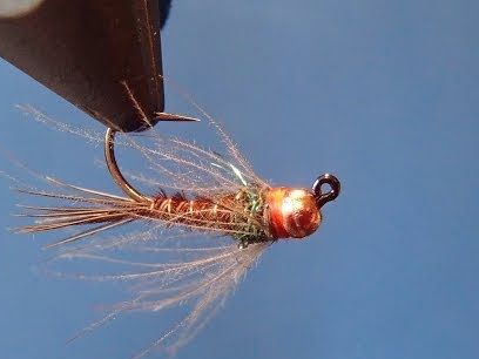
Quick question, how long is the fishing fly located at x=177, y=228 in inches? 0.7 inches
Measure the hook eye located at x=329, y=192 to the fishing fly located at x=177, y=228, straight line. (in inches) 0.3 inches
